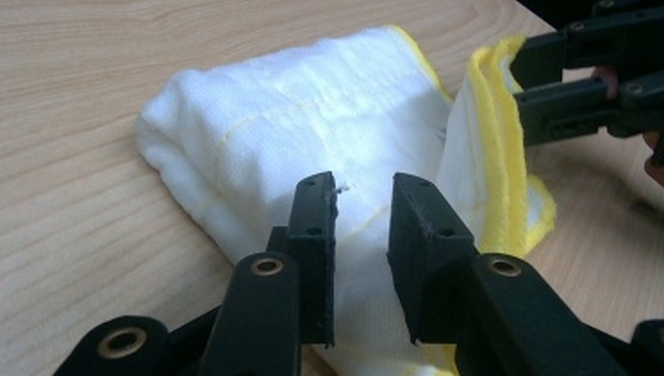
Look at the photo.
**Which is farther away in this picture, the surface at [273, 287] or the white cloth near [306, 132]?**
My answer is the white cloth near [306, 132].

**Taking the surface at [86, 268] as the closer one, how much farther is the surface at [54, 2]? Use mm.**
Just about 59 mm.

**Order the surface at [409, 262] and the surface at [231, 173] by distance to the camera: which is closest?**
It looks like the surface at [409, 262] is nearer.

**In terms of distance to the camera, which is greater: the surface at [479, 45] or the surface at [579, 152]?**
Looks like the surface at [479, 45].

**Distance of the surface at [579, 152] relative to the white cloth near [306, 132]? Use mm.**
The distance is about 207 mm.

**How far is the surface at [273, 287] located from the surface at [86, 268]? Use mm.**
They're about 75 mm apart.

